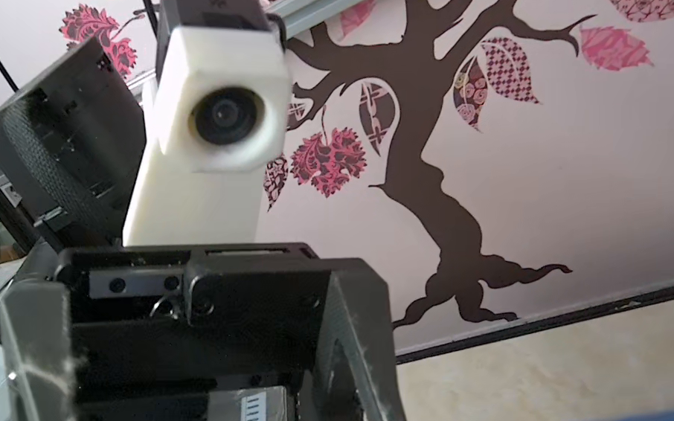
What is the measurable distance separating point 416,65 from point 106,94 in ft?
1.369

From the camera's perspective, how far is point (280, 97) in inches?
5.78

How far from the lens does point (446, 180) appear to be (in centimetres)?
64.7

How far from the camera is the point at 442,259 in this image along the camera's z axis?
70.4cm

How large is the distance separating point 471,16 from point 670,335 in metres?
0.383

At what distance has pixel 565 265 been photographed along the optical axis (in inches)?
28.49

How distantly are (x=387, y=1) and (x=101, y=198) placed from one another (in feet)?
1.321

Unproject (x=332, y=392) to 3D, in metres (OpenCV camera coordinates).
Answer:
(-0.002, 0.062, 0.182)

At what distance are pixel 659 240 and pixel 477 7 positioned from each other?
0.367 m

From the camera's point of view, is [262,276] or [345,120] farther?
[345,120]

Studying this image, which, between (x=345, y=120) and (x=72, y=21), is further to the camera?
(x=345, y=120)

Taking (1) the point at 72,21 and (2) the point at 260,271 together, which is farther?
(1) the point at 72,21

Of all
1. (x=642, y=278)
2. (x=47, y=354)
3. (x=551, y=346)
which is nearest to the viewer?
(x=47, y=354)

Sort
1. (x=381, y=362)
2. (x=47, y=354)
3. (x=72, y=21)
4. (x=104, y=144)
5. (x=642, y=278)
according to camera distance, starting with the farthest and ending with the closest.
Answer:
(x=642, y=278)
(x=72, y=21)
(x=104, y=144)
(x=381, y=362)
(x=47, y=354)

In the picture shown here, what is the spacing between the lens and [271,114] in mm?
150

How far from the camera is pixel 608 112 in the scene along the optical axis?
62.7cm

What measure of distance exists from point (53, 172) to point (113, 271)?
0.076m

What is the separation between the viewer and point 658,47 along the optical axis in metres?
0.599

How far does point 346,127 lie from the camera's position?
1.961ft

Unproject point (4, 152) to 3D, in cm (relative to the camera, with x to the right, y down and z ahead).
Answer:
(-15.5, -2.7, 20.8)

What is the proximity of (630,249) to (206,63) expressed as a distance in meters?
0.706

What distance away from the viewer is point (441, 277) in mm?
719

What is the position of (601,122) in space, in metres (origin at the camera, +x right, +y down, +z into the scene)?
(0.265, -0.082, 0.631)
